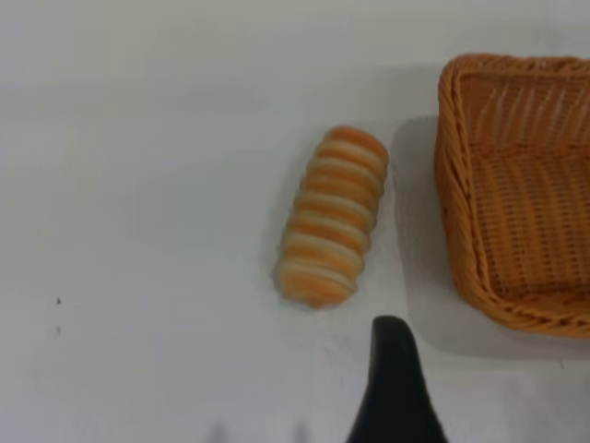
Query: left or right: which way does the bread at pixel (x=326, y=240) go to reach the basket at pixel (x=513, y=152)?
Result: right
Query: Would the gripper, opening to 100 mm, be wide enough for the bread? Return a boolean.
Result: true
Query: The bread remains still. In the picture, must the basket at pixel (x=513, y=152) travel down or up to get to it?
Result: down
